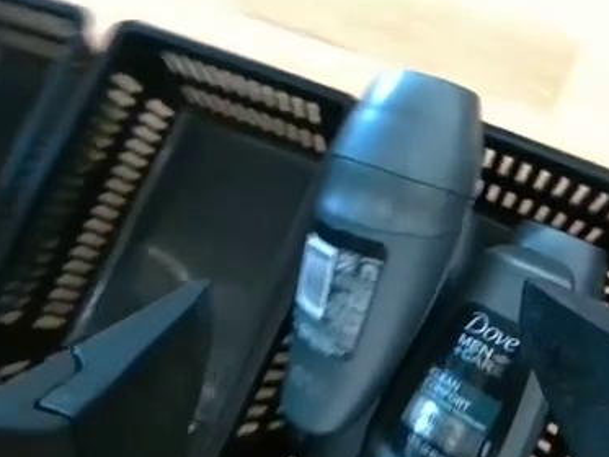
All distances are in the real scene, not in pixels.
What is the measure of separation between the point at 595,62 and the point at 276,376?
0.202 metres

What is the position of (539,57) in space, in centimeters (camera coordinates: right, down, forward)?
(11.2, -8.1, 24.7)

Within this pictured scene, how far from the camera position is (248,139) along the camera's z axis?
10.34 inches

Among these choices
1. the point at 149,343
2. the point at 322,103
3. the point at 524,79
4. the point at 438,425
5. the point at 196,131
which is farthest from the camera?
the point at 196,131

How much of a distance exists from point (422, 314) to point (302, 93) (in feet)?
0.329

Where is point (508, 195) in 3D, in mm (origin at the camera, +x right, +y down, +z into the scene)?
(83, -14, 210)

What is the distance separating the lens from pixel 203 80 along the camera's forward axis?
239 millimetres

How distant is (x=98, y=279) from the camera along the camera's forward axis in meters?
0.260

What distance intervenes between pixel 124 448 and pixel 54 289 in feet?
0.639

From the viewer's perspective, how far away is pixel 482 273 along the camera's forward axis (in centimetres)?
16.3

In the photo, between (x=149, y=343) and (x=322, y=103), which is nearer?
(x=149, y=343)

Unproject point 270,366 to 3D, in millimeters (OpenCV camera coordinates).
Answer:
(-12, 49, 190)

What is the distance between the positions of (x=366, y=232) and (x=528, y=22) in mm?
169

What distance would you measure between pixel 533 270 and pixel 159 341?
119 millimetres

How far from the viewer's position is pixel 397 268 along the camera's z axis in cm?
15.1

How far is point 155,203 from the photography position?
0.868 ft

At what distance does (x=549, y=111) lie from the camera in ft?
0.785

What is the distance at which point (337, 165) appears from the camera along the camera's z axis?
16.1 centimetres

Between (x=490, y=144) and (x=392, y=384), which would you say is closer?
(x=392, y=384)

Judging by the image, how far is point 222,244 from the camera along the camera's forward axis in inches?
10.00

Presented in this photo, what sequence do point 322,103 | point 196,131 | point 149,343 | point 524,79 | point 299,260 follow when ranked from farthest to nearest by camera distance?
point 196,131
point 524,79
point 322,103
point 299,260
point 149,343

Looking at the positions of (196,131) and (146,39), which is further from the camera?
(196,131)
